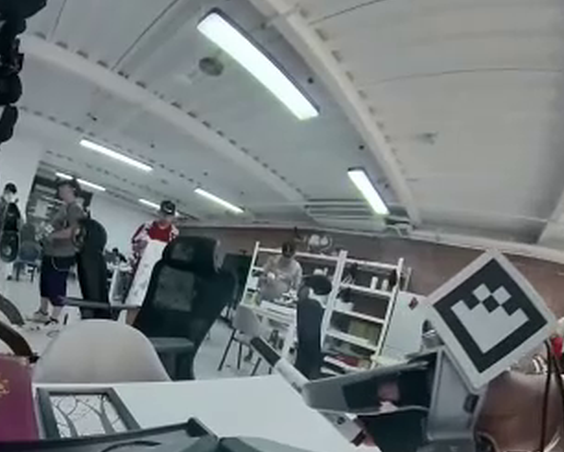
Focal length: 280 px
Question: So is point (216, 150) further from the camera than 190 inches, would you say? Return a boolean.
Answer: False

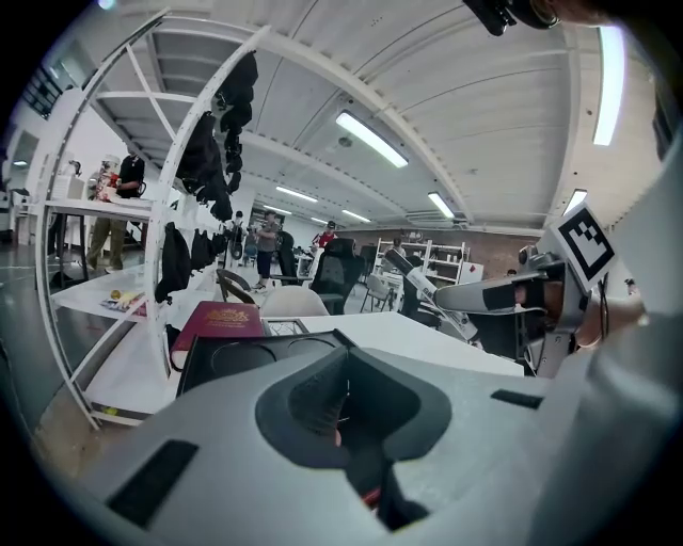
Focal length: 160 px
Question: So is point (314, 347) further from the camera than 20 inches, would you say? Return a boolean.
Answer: False

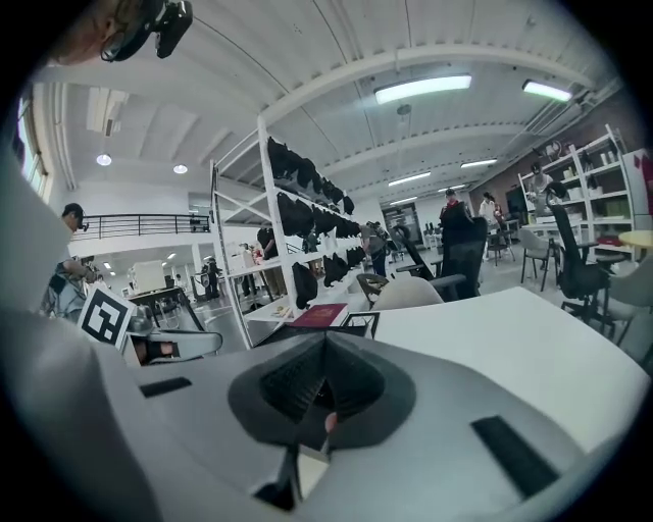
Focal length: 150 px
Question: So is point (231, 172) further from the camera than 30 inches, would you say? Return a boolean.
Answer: True

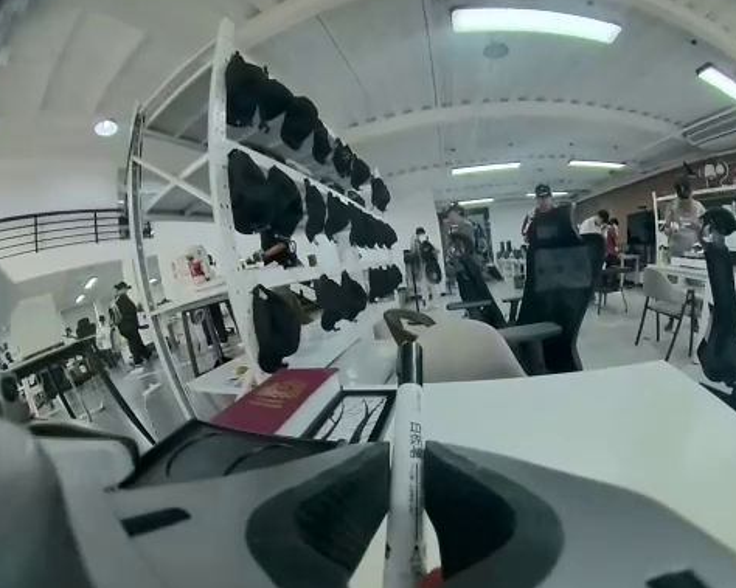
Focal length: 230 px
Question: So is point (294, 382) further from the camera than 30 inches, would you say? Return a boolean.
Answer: False

